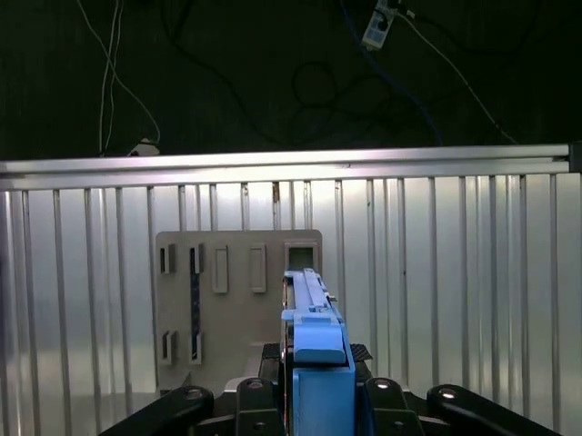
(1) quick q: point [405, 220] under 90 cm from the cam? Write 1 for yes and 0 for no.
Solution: 1
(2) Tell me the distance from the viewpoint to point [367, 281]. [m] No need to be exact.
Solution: 0.46 m
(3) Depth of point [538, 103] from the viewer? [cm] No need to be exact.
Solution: 130 cm
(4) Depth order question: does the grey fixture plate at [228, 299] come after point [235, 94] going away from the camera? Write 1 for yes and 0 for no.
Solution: 0
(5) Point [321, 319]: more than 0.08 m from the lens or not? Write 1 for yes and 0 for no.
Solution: 1
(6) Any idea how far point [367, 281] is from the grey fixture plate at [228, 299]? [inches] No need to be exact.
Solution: 7 in
